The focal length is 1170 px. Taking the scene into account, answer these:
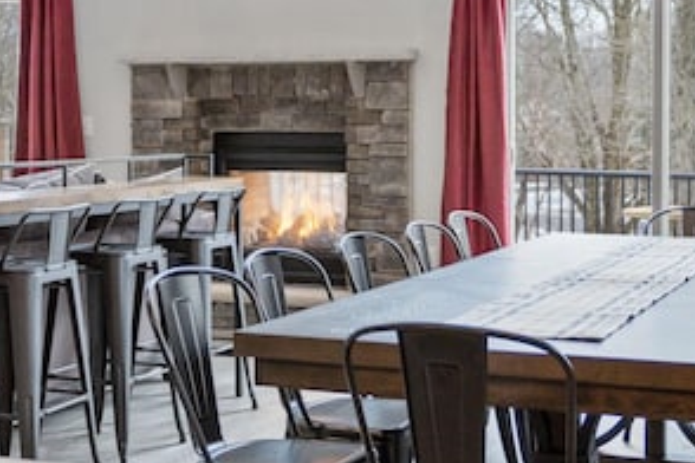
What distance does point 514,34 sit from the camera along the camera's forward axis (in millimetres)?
6338

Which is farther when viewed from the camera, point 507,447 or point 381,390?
point 507,447

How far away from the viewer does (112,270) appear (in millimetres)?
4455

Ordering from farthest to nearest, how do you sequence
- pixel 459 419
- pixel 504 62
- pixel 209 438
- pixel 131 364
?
pixel 504 62, pixel 131 364, pixel 209 438, pixel 459 419

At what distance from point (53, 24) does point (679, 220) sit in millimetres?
4034

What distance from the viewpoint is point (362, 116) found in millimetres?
6732

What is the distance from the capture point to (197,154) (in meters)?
6.70

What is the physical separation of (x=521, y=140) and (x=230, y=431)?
2.54 metres

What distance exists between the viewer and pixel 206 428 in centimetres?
277

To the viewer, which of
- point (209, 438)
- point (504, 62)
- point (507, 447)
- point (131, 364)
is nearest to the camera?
point (209, 438)

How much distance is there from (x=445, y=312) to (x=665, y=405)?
0.72 meters

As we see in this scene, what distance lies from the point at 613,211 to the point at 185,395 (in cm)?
388

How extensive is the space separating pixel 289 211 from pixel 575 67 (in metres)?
2.06

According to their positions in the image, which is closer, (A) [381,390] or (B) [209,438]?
(A) [381,390]

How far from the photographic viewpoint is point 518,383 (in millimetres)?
2192

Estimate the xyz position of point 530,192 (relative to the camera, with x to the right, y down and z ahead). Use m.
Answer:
(1.01, -0.22, 6.39)

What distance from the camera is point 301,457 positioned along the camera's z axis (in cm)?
278

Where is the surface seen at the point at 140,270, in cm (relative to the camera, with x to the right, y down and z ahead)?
(-82, 15, 472)

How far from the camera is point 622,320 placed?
8.49 feet

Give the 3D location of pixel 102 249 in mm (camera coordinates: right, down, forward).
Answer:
(-945, 65, 4573)

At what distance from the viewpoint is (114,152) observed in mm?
7496

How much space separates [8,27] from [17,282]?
4099 millimetres

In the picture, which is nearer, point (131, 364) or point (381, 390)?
point (381, 390)
